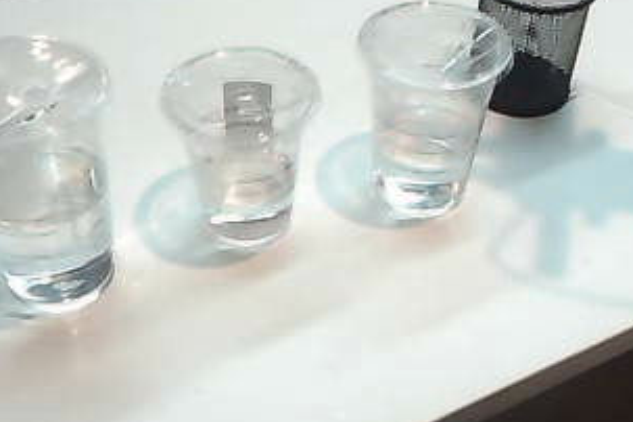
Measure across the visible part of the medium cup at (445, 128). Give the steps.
Real size ≈ 13.9 cm
Edges: (429, 2), (456, 205)
Size in pixels = √((456 - 429)² + (205 - 2)²) = 205 px
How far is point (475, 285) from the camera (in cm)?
60.9
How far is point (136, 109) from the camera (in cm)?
73.2
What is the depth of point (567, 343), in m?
0.58
